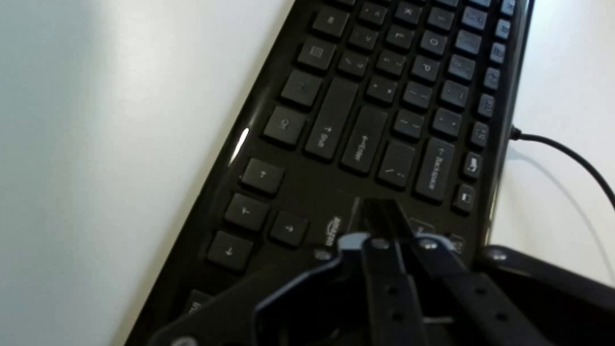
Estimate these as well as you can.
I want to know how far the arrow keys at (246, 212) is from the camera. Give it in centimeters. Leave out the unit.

18.5

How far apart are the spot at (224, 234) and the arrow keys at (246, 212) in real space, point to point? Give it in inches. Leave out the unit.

0.5

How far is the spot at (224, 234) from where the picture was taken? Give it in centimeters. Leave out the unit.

18.0

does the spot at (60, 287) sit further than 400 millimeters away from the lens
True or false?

false

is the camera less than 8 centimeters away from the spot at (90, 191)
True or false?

false

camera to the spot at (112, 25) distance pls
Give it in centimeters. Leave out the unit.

22.4

